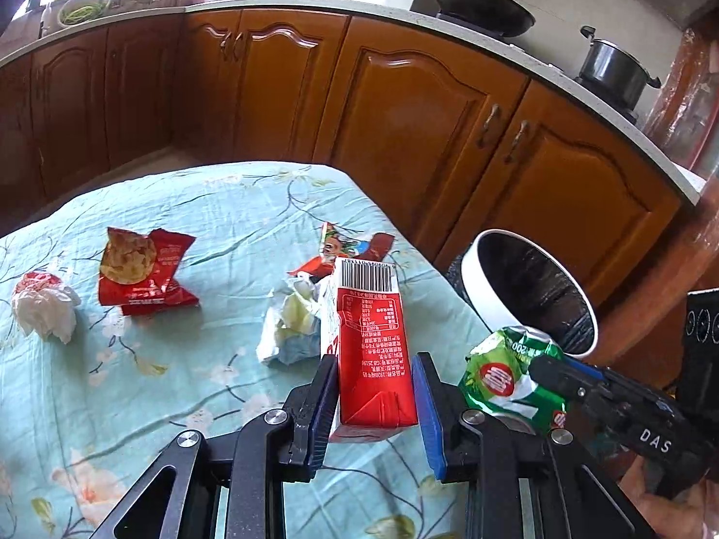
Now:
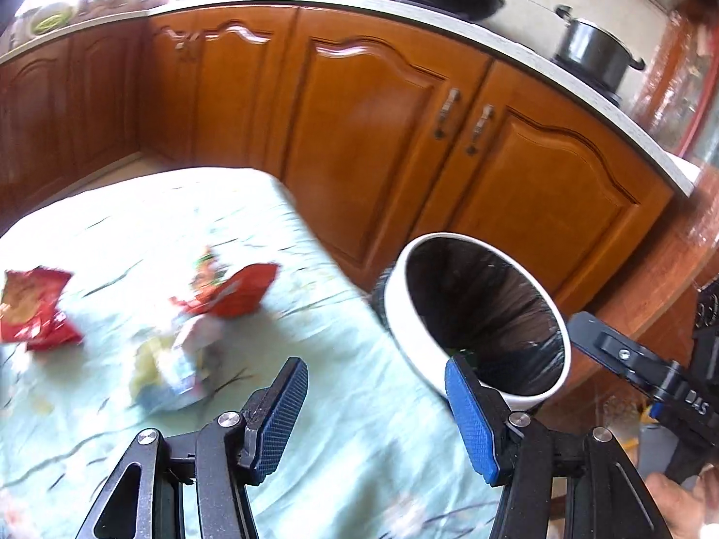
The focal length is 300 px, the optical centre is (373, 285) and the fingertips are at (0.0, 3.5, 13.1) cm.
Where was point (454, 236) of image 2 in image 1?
[505, 232]
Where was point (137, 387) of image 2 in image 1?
[282, 337]
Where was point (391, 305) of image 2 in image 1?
[468, 283]
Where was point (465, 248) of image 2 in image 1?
[515, 242]
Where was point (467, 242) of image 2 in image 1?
[515, 238]
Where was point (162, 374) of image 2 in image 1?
[307, 324]
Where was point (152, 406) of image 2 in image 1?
[294, 354]
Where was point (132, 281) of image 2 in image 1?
[245, 252]
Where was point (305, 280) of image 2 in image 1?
[401, 260]
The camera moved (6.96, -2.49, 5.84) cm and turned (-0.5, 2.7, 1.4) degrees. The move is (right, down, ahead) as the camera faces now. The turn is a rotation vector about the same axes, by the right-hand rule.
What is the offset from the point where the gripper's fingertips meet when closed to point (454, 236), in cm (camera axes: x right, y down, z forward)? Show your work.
Same point in image 1: (505, 232)
Lens distortion: too large to triangulate
Estimated depth ≈ 31.6 cm
Right of the camera ≈ 8.9 cm
Down from the camera ≈ -5.4 cm
From the fingertips = (right, down, depth) − fingertips = (8.9, -5.4, 31.6) − (0.0, 3.5, 13.1) = (8.9, -8.9, 18.5) cm
Would the fingertips close on that exact spot? no
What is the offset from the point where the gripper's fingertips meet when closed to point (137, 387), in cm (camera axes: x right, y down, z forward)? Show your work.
Same point in image 1: (282, 337)
Lens distortion: too large to triangulate
Estimated depth ≈ 11.8 cm
Right of the camera ≈ -12.8 cm
Down from the camera ≈ 5.5 cm
From the fingertips = (right, down, depth) − fingertips = (-12.8, 5.5, 11.8) − (0.0, 3.5, 13.1) = (-12.8, 2.0, -1.3) cm
Would the fingertips close on that exact spot? no
